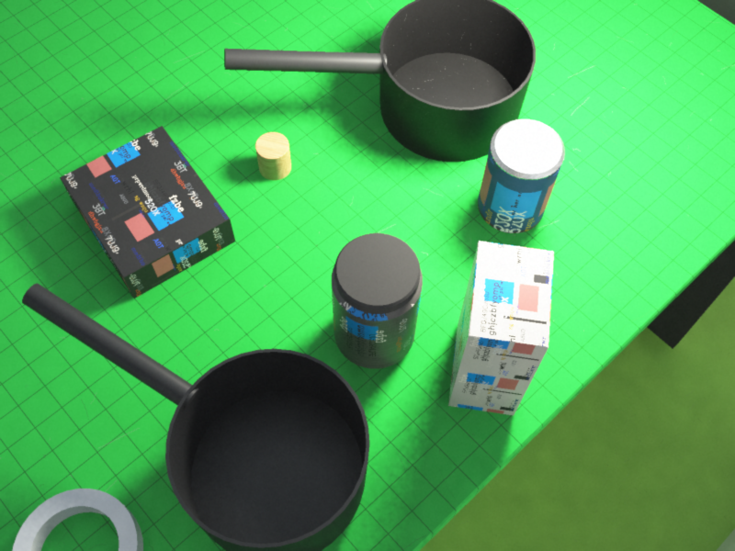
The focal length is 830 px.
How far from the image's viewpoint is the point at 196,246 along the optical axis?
856 millimetres

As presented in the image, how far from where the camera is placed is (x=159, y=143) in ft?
2.95

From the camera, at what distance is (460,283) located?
87.5cm

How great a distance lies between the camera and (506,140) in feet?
2.71

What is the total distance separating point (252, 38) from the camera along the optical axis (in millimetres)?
1035

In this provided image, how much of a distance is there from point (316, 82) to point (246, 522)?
1.717ft

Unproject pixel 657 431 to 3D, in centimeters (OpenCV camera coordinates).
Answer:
(53.3, 28.6, 153.0)

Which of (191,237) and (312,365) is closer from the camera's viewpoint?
(312,365)

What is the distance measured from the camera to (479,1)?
0.94 metres

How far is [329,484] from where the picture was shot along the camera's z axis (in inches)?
30.29

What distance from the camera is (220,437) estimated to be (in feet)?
2.59

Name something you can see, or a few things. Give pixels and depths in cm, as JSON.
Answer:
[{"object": "cylinder", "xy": [273, 156], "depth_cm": 89.9}, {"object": "box", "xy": [502, 327], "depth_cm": 66.8}, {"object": "pot", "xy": [249, 439], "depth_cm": 78.9}, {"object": "jar", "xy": [376, 299], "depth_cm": 71.1}]

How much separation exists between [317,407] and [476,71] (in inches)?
18.26

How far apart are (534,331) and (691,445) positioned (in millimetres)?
1002

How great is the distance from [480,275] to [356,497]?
0.21m

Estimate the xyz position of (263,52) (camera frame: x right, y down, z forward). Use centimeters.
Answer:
(-10.9, -23.2, 86.7)

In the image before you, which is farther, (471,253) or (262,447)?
(471,253)

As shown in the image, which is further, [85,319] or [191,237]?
[191,237]
